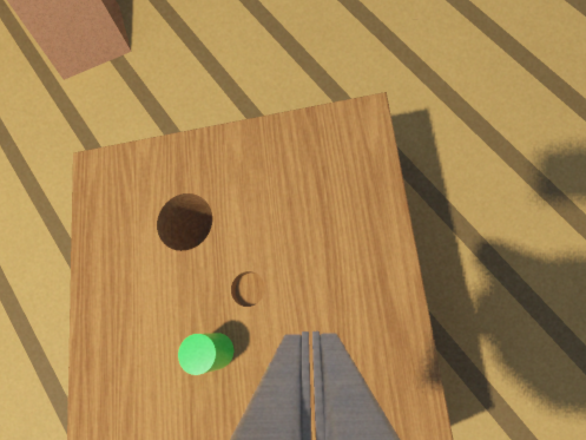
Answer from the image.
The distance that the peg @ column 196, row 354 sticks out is 2 cm.
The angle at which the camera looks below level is 72 degrees.
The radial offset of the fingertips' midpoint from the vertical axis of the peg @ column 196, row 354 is 6 cm.
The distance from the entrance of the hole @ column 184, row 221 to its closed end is 5 cm.
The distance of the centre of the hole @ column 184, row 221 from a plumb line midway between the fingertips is 10 cm.
